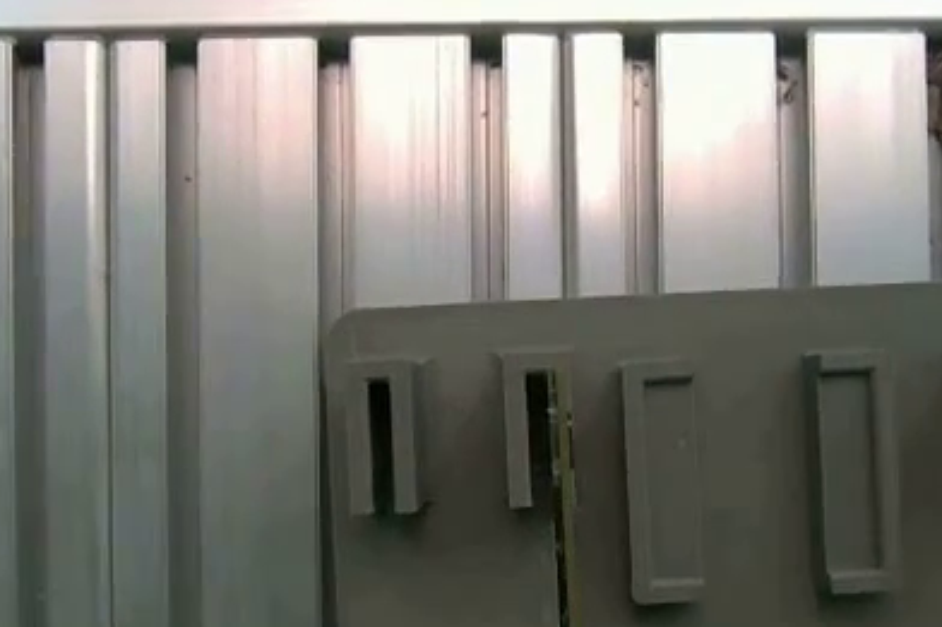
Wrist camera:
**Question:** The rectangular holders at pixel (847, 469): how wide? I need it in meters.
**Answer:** I'd put it at 0.020 m.

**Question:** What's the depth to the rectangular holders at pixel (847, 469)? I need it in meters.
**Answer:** That's 0.229 m.

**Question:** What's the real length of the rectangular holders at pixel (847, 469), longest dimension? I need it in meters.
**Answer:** It's 0.057 m long.

